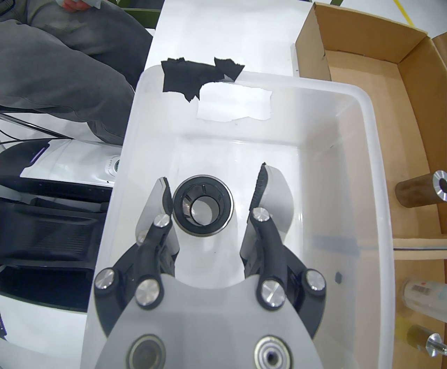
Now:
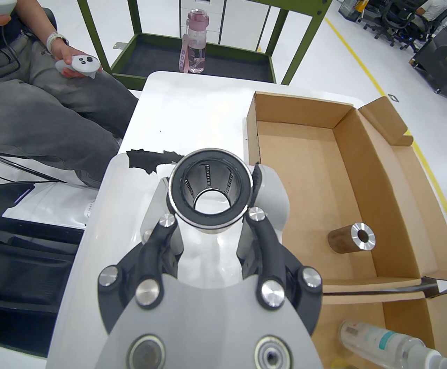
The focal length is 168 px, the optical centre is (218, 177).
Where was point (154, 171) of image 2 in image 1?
[196, 96]
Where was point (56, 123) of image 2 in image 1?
[62, 64]
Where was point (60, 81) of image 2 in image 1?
[62, 17]
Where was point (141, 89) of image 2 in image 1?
[154, 26]
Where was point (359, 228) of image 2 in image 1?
[440, 177]
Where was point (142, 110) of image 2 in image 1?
[162, 37]
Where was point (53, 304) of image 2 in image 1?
[84, 260]
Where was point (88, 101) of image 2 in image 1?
[94, 40]
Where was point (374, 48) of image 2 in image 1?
out of view
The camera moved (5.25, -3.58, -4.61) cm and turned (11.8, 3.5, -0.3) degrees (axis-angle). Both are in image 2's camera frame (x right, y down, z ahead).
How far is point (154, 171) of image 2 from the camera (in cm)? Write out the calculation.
Same point in image 1: (196, 96)
Lens distortion: small
Corrected for the turn = (196, 96) rotated by (-11.8, -3.5, 0.3) degrees = (188, 135)
Disparity in y = 135 - 171 = -36 px
Pixels from centre = 135 - 177 = -42 px
Depth = (focal length × move down - pixels from centre × move ahead) / disparity = (168 × (-3.58) - (-42) × (-4.61)) / (-36) = (-601.44 - 193.62) / (-36) = -795.06 / (-36) = 22.1 cm
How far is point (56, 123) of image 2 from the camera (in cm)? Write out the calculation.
Same point in image 1: (62, 64)
Lens distortion: too large to triangulate
Estimated depth ≈ 37.9 cm
